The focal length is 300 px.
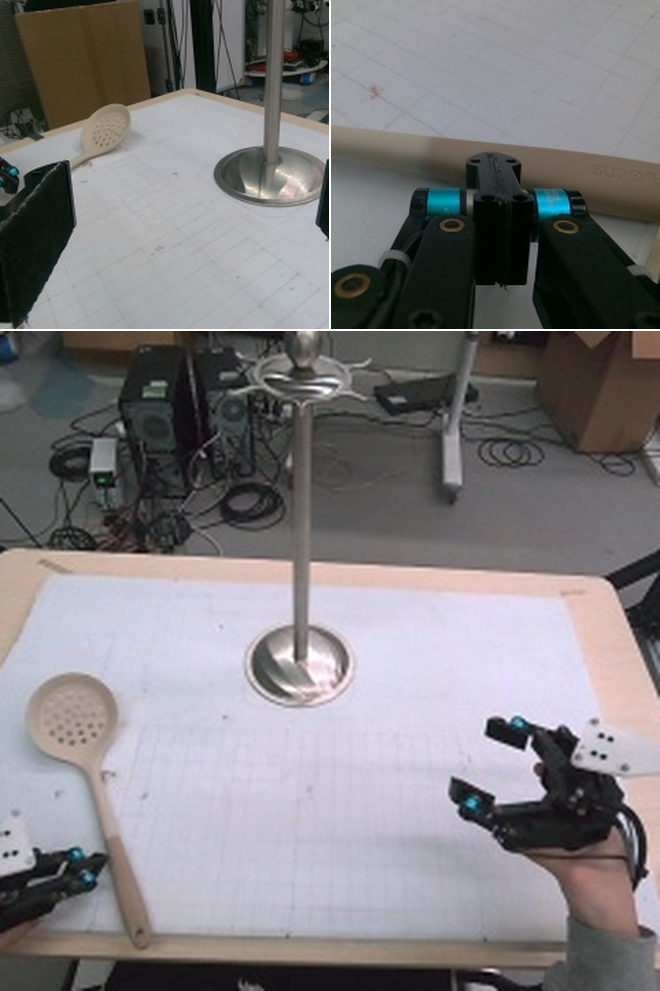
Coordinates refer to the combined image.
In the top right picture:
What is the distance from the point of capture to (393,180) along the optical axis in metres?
0.125

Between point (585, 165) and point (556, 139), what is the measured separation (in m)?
0.044

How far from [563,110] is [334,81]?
0.414 ft

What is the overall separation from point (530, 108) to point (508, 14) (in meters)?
0.093

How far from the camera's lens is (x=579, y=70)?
7.10 inches

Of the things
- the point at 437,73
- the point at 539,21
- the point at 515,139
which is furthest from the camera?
the point at 539,21

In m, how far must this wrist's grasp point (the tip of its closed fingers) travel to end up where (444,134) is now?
0.042

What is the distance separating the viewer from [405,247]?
6.6 cm

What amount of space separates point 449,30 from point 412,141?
0.120 metres

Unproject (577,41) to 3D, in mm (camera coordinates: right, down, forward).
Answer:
(52, -79, 198)

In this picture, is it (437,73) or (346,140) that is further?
(437,73)

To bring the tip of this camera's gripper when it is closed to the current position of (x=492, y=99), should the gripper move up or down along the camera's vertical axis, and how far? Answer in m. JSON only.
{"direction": "up", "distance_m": 0.042}

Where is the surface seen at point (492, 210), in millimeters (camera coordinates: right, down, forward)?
(-1, 11, 73)

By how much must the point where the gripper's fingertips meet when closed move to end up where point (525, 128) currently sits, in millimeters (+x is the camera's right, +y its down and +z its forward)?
(18, -25, 36)

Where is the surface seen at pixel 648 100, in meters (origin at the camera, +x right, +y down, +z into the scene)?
(0.082, -0.034, 0.170)

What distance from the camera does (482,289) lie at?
104 mm

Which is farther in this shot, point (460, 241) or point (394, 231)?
point (394, 231)

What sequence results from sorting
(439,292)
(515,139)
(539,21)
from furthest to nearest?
1. (539,21)
2. (515,139)
3. (439,292)

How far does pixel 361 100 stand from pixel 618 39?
0.166 m

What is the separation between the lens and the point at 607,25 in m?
0.212

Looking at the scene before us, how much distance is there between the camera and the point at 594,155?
0.356 feet

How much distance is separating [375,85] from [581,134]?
4.39 inches

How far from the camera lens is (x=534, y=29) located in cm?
20.2

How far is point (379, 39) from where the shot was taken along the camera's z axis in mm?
183

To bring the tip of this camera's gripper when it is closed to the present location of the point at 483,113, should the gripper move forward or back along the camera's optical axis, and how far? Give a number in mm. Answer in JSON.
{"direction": "forward", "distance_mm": 40}

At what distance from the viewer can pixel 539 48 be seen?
0.623ft
